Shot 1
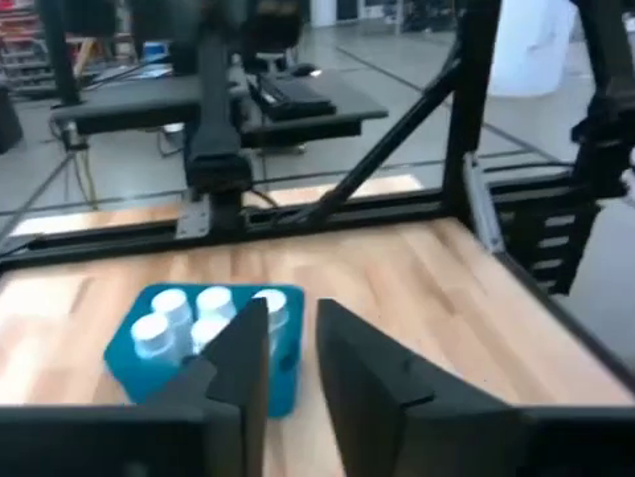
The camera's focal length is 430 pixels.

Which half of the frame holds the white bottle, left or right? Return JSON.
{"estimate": "left"}

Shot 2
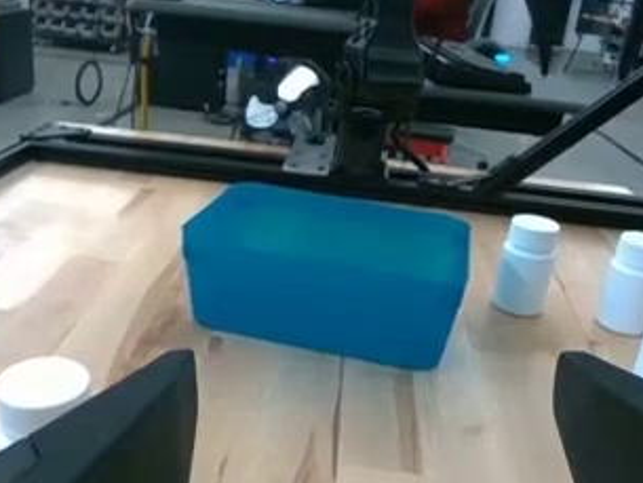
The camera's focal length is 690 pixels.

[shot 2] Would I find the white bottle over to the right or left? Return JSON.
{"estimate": "right"}

